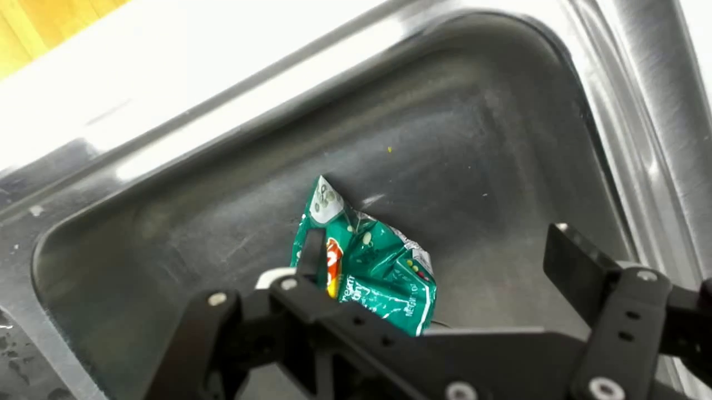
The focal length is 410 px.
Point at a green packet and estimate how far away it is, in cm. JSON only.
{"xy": [376, 274], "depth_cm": 33.8}
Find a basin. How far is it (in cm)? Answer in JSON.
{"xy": [451, 143], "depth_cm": 34.1}
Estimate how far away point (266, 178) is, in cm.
36.3
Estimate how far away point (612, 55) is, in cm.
19.9
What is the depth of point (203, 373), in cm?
8.0
